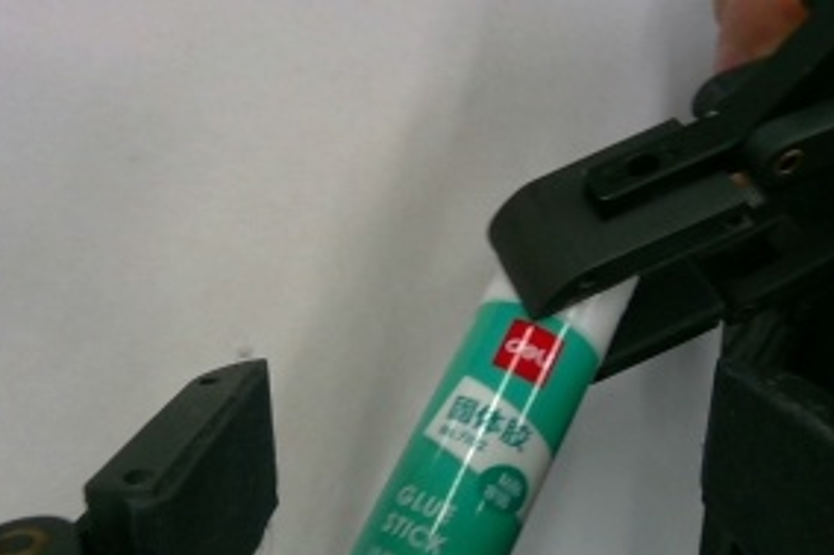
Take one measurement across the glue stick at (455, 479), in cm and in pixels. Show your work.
Actual span ≈ 2.2 cm
Endpoints: (403, 453), (523, 513)
Span in pixels = √((523 - 403)² + (513 - 453)²) = 134 px
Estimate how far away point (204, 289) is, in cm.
17.5
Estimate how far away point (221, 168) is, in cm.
18.8
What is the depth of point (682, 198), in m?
0.106
